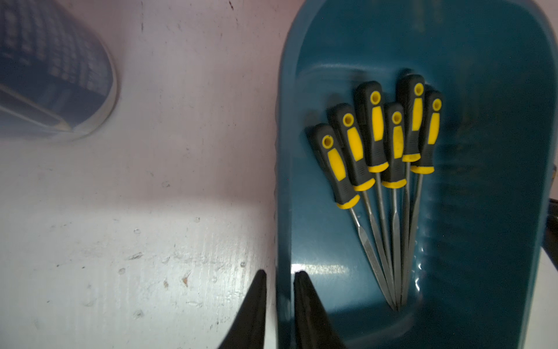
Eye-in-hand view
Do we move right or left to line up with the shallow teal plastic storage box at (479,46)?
right
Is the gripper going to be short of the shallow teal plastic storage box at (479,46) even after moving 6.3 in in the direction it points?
no
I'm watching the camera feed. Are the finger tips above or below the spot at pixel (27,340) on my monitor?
above
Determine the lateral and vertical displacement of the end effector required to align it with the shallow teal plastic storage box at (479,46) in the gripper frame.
4.8 in right, then 3.9 in up
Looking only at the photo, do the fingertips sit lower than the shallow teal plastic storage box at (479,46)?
yes
